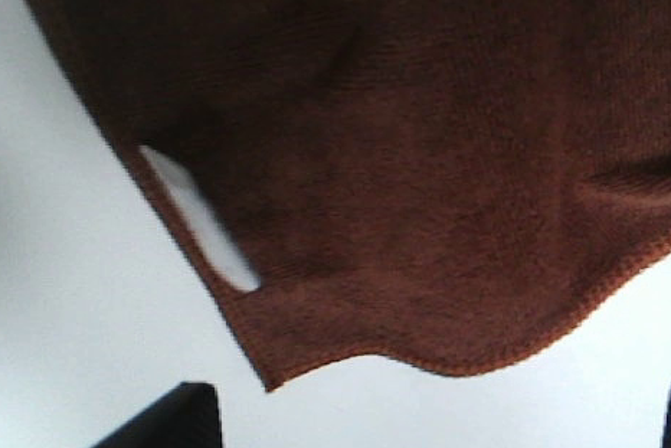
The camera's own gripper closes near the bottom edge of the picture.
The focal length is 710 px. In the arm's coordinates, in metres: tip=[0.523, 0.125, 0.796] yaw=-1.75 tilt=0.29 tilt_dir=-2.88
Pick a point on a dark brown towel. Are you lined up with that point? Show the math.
Dark brown towel: at (447, 133)
Where the gripper would land: (411, 245)
Error right in the picture ≈ 0.007 m
Error up in the picture ≈ 0.030 m
Picture right, in the arm's axes = (cos(yaw), sin(yaw)) = (cos(-1.75), sin(-1.75)) = (-0.178, -0.984)
Picture up, in the arm's axes = (-sin(yaw), cos(yaw)) = (0.984, -0.178)
Move = error right * picture right + error up * picture up = 0.007 * (-0.178, -0.984) + 0.030 * (0.984, -0.178) = (0.028, -0.012) m
New position = tip + move = (0.523, 0.125) + (0.028, -0.012) = (0.551, 0.113) m
Distance to move = sqrt(0.028^2 + (-0.012)^2) = 0.030 m
Lined up (within 0.02 m)? 0.030 >= 0.02, so no
